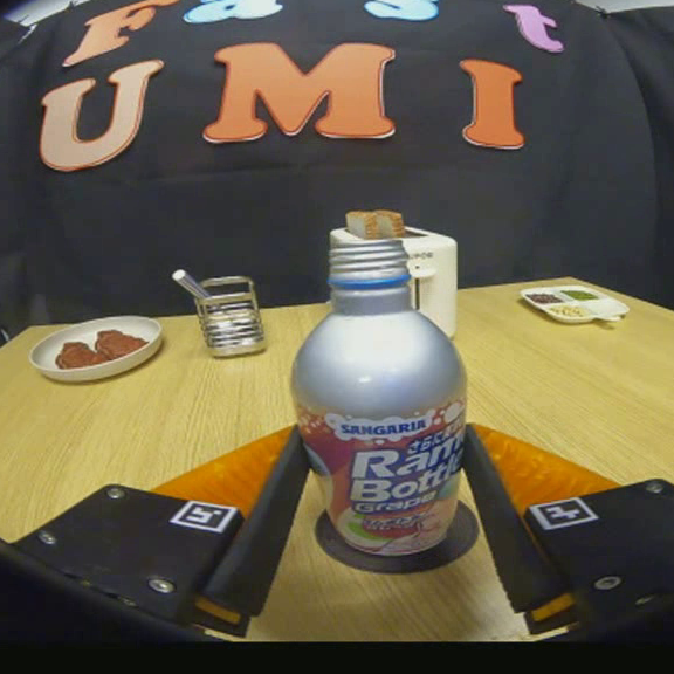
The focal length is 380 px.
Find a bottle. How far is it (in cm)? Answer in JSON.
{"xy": [377, 370], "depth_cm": 10.8}
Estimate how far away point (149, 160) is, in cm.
55.8
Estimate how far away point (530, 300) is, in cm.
57.7
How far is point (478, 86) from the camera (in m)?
0.609
